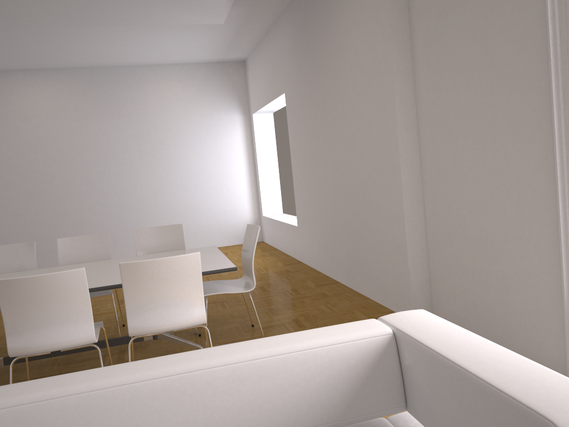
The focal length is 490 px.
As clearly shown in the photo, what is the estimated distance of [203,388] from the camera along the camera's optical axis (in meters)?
1.37

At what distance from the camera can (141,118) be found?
9008 millimetres

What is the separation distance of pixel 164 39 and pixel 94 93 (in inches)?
82.0

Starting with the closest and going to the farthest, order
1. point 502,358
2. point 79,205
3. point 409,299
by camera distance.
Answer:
1. point 502,358
2. point 409,299
3. point 79,205

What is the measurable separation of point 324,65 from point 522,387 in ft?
15.7

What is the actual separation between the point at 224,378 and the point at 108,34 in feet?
21.9

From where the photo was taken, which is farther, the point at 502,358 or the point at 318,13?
the point at 318,13

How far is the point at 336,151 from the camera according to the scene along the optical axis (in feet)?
17.7

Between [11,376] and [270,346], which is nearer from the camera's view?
[270,346]

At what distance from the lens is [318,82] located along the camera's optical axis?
569cm

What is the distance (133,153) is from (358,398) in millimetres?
8232

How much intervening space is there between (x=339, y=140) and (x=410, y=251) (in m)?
1.63

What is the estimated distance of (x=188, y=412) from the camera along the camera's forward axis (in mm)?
1348

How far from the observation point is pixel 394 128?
4073mm

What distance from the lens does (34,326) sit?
2.82 meters

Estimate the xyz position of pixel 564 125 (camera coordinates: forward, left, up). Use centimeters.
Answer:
(263, -150, 41)

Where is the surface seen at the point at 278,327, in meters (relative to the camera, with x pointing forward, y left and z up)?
(4.33, 0.05, -1.09)

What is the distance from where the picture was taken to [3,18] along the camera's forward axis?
5424 millimetres

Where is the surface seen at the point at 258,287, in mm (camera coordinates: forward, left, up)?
(5895, 309, -1004)

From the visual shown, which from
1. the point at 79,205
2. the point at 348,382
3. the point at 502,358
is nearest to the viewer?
the point at 502,358

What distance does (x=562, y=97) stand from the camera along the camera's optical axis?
2623mm

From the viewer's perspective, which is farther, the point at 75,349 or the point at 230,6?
the point at 230,6

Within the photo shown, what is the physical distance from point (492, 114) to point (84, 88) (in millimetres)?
7542
